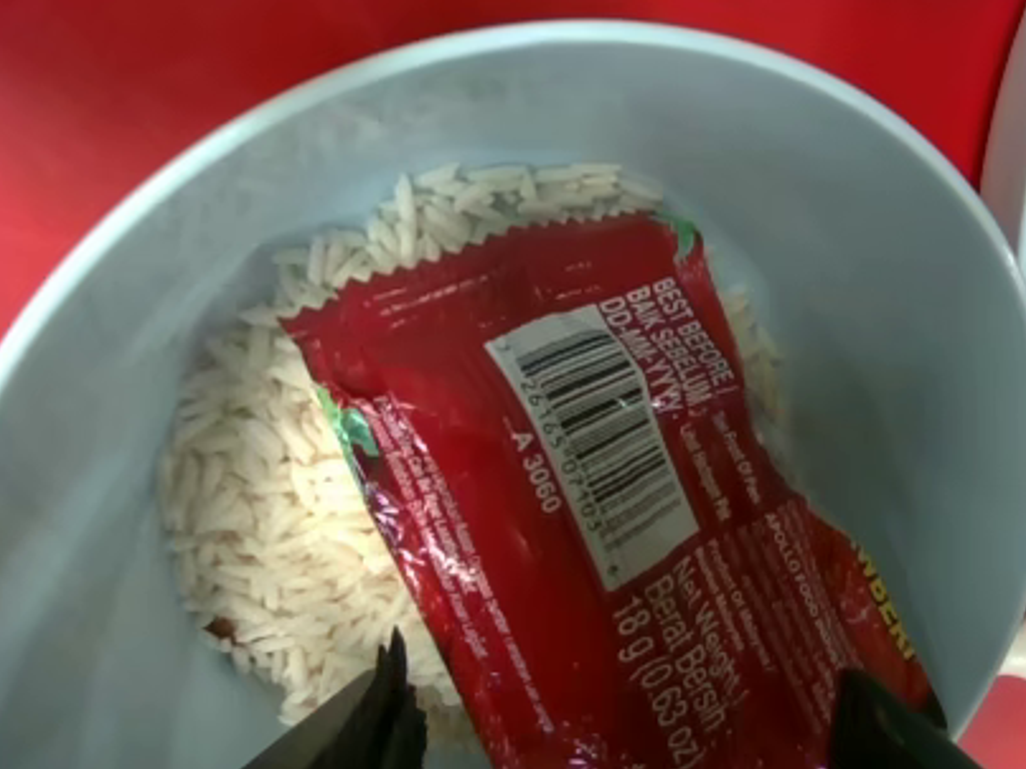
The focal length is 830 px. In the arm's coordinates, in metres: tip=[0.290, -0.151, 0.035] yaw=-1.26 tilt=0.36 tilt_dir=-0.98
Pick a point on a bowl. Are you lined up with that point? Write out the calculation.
Bowl: pixel (95, 719)
Spot straight below the gripper: (614, 713)
Offset right in the image ≈ -0.056 m
Offset up in the image ≈ 0.001 m
Image right, in the arm's axes = (cos(yaw), sin(yaw)) = (cos(-1.26), sin(-1.26)) = (0.306, -0.952)
Image up, in the arm's axes = (-sin(yaw), cos(yaw)) = (0.952, 0.306)
Move = offset right × image right + offset up × image up = -0.056 × (0.306, -0.952) + 0.001 × (0.952, 0.306) = (-0.016, 0.054) m
Goal = tip + move = (0.290, -0.151) + (-0.016, 0.054) = (0.274, -0.097) m
Distance to move = √((-0.016)² + 0.054²) = 0.056 m
Lined up (within 0.02 m)? 0.056 ≥ 0.02, so no
